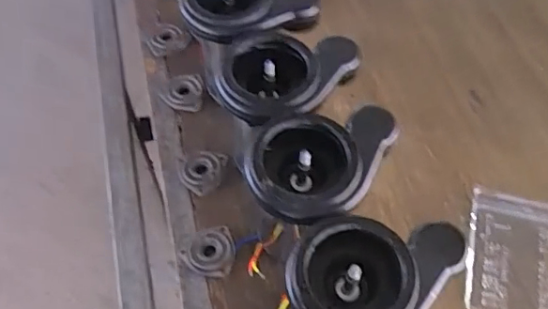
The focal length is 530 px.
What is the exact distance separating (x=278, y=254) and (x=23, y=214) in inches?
51.29

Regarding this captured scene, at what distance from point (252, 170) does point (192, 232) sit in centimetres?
20.8

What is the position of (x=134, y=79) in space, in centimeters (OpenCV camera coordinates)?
(-39.1, -21.0, 151.7)

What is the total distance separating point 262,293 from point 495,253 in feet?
1.01

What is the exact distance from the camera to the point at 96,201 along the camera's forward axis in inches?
67.91

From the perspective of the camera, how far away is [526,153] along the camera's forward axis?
0.76 meters

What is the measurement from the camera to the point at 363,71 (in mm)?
895

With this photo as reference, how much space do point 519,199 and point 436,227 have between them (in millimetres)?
266

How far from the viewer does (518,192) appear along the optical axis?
0.74m

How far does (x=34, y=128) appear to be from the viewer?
1901 millimetres

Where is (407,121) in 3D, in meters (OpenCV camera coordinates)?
(0.201, -0.049, 0.800)

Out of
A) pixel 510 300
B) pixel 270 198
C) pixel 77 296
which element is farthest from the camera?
pixel 77 296

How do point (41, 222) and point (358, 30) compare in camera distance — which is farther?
point (41, 222)

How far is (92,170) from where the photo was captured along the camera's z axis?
177.2cm

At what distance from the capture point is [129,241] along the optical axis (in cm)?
68.1

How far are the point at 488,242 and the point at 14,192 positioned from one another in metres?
1.54

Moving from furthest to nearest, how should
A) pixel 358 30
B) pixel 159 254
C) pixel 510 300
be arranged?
pixel 159 254, pixel 358 30, pixel 510 300

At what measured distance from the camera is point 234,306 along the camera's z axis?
2.113ft

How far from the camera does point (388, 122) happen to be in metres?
0.58

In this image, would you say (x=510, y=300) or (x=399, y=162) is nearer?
(x=510, y=300)

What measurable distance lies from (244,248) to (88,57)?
155.2cm

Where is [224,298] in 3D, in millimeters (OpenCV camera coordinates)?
(-60, 176, 649)

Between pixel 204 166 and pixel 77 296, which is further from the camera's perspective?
pixel 77 296
